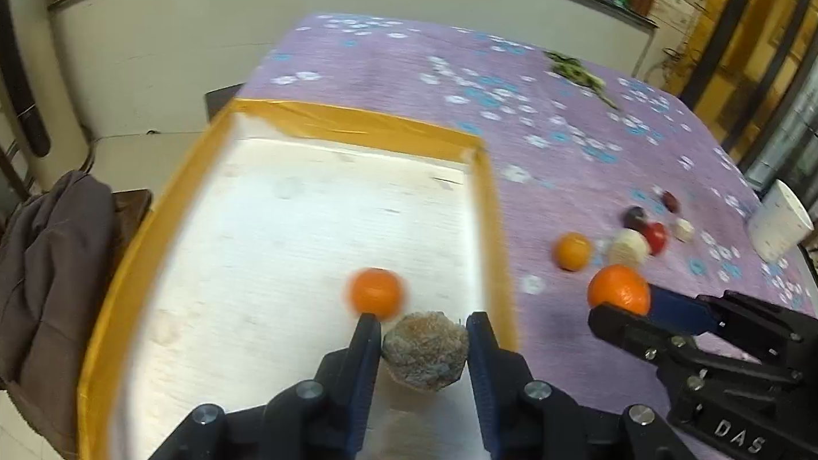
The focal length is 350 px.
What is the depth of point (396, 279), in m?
0.21
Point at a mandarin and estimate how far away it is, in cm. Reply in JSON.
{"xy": [619, 289], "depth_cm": 14.7}
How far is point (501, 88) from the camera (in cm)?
46.6
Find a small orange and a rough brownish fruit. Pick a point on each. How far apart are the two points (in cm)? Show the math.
Small orange: at (377, 291), depth ≈ 19.8 cm
Rough brownish fruit: at (425, 358), depth ≈ 11.0 cm
Offset in the image plane ≈ 2.8 cm
Depth offset = 19.8 − 11.0 = 8.8 cm
Straight-line distance = √(offset in the image plane² + depth offset²) = √(2.8² + 8.8²) = 9.2 cm
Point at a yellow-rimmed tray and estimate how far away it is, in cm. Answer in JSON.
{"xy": [499, 238], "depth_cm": 23.0}
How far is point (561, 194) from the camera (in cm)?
33.2
